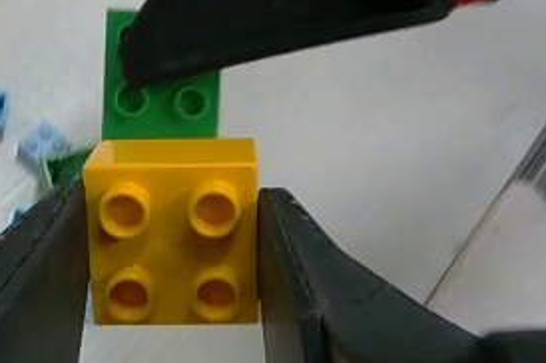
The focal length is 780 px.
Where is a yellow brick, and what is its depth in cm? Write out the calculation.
Pixel: (170, 206)
Opposite edges: (169, 140), (172, 323)
Apparent size = √((172 − 169)² + (323 − 140)²) = 183 px
Actual size ≈ 3.3 cm
Distance = focal length × actual size ÷ apparent size = 780 × 3.3 ÷ 183 = 14.1 cm
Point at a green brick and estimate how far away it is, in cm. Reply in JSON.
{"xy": [180, 108], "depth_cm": 21.3}
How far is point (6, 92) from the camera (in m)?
0.343
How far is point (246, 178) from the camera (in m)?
0.136
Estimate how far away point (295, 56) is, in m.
0.394
